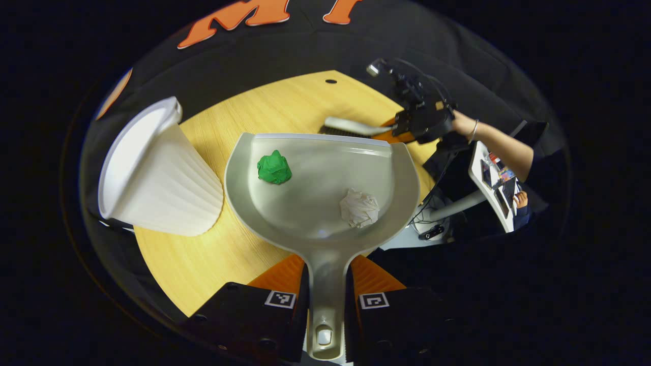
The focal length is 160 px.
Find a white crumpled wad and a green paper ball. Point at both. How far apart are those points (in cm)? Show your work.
White crumpled wad: pixel (359, 207), depth ~ 16.0 cm
Green paper ball: pixel (274, 168), depth ~ 15.8 cm
Difference in the image plane ~ 9.7 cm
Depth difference = 16.0 - 15.8 = 0.2 cm
Distance = sqrt(difference in the image plane**2 + depth difference**2) = sqrt(9.7**2 + 0.2**2) = 9.7 cm
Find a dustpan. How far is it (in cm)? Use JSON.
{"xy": [318, 188], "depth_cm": 17.2}
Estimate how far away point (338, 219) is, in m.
0.16
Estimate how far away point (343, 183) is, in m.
0.17
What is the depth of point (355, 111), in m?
0.52
